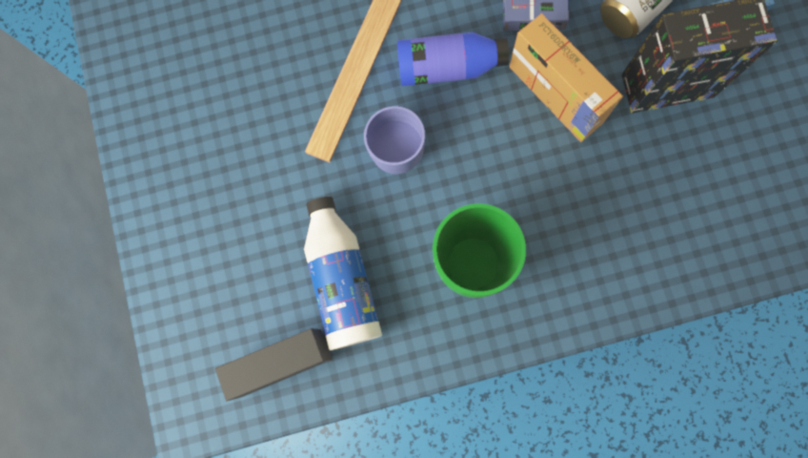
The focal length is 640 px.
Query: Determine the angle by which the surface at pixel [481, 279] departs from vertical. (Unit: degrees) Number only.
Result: 89
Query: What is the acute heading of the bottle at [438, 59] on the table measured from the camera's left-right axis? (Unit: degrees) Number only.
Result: 5
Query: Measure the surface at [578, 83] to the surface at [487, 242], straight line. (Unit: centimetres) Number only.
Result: 19
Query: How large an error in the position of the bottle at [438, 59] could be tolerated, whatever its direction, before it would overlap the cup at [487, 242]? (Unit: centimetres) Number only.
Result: 17
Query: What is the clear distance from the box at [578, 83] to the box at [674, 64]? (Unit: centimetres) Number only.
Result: 3
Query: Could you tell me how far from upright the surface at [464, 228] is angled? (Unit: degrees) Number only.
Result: 10
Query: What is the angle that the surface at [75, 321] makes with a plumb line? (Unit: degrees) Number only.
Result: 0
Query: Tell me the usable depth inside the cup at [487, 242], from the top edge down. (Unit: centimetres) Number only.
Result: 11
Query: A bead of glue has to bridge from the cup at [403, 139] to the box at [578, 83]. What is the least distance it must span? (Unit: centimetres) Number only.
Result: 13
